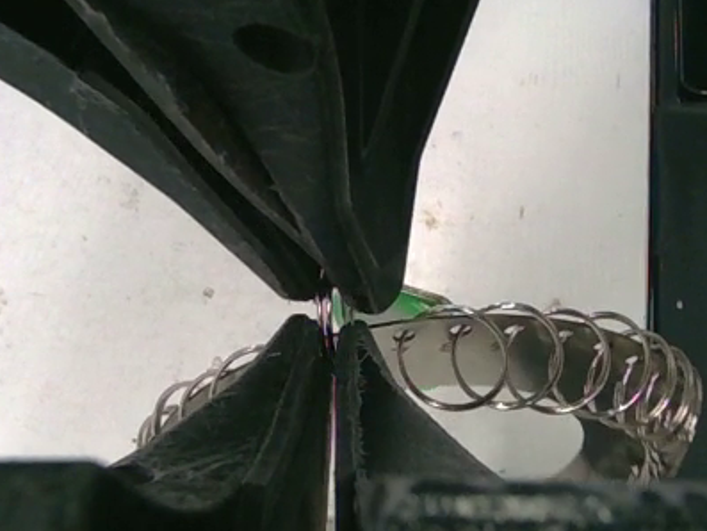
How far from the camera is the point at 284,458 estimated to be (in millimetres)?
84

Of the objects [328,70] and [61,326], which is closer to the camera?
[328,70]

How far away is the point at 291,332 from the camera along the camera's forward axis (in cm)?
13.3

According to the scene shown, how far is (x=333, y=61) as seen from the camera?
0.266ft

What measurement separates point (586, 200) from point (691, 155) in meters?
0.056

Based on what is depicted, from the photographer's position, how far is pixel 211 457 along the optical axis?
8.1 cm

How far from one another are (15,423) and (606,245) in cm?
27.3

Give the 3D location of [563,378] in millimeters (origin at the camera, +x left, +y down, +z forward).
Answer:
(-45, 24, 165)

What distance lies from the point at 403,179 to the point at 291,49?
0.059 m

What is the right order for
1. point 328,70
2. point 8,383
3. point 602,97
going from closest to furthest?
point 328,70
point 8,383
point 602,97

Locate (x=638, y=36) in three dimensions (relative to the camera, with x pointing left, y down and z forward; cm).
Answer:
(-15.6, -12.5, 41.5)

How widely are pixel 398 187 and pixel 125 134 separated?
49mm

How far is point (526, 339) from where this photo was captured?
0.522 feet

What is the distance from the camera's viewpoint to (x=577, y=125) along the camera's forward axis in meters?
0.387

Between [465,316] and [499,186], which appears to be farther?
[499,186]

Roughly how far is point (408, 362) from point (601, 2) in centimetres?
34.9

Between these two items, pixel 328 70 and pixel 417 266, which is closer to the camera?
pixel 328 70

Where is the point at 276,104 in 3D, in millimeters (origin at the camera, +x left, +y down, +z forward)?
(9, -18, 88)

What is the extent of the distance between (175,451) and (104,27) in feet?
0.144

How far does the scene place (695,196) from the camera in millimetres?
353

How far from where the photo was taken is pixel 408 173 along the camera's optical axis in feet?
0.445

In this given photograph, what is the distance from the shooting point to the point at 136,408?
0.333 metres

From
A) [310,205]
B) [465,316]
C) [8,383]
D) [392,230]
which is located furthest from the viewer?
[8,383]
